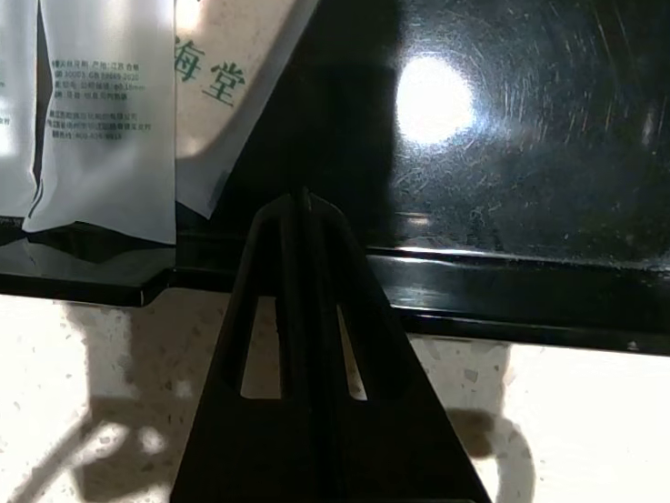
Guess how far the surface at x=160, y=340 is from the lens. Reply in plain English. The surface at x=160, y=340 sits 16.0 cm from the camera.
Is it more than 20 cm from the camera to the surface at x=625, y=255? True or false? False.
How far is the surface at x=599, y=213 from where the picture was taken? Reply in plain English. In this image, the depth of the surface at x=599, y=213 is roughly 14.5 cm.
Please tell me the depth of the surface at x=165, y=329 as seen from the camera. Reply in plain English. Looking through the camera, the surface at x=165, y=329 is about 16.0 cm away.
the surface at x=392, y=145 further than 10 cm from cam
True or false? True.
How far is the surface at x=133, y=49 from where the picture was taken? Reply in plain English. In camera coordinates, the surface at x=133, y=49 has a depth of 13.1 cm.
